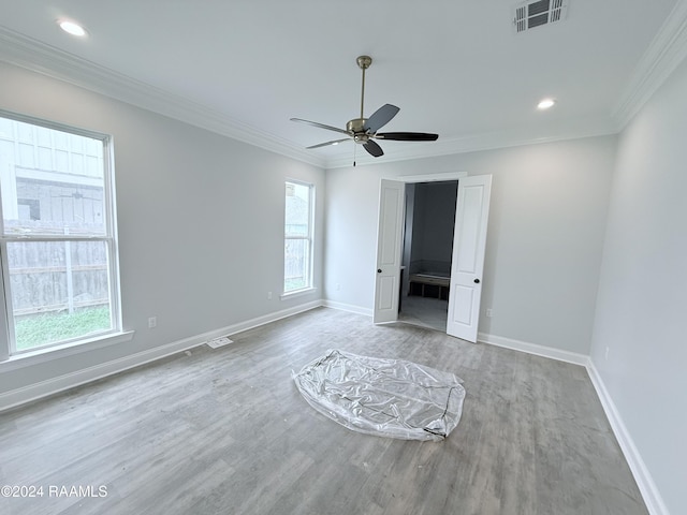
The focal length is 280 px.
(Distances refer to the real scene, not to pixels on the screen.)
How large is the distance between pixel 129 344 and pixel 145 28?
9.25ft

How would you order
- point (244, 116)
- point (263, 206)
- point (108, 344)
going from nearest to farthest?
point (108, 344) → point (244, 116) → point (263, 206)

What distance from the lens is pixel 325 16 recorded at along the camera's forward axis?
1.76 meters

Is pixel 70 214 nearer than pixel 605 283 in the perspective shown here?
Yes

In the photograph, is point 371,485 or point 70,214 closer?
point 371,485

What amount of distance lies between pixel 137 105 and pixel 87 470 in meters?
3.07

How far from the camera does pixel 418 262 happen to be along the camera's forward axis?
283 inches

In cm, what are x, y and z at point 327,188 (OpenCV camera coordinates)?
(-30, -134, 533)

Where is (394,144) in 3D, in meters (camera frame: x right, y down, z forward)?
(0.79, -1.75, 4.26)

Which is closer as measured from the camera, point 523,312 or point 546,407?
point 546,407

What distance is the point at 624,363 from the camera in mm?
2252

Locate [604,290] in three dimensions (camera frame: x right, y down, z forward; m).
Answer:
(2.82, 0.35, 2.98)

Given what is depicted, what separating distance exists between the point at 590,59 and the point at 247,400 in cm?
391

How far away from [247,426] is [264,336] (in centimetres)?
179

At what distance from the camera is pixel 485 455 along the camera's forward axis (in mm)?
1929

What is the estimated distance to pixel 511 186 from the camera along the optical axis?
3689 millimetres

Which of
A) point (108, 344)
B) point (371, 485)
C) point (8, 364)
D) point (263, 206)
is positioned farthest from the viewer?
point (263, 206)

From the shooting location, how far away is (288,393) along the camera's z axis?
102 inches

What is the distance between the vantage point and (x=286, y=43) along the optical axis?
2.04 m

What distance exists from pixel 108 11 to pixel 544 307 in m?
4.99

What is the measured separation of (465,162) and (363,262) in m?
2.28

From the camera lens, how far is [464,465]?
1843 millimetres

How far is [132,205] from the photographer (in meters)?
2.79
